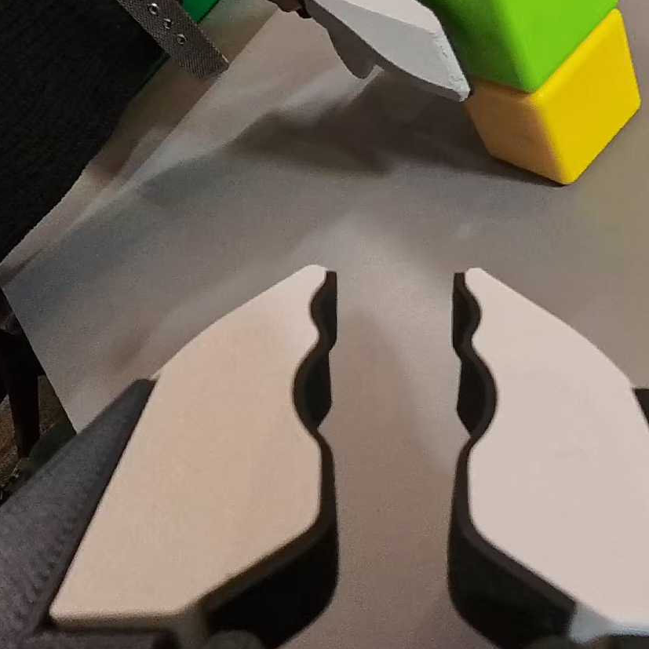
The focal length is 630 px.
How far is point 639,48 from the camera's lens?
225 millimetres

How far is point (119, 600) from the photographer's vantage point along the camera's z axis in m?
0.069

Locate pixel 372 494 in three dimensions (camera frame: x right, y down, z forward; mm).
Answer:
(16, 52, 195)

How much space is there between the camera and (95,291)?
0.351m

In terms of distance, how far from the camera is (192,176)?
1.181 ft

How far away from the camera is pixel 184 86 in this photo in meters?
0.430

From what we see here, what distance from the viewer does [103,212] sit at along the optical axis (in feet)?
1.293

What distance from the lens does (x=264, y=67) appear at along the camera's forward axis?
38.1 centimetres

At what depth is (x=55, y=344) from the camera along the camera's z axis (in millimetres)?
345

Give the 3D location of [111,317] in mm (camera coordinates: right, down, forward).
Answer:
(-103, -4, 329)

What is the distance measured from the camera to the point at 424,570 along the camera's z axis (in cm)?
17.4
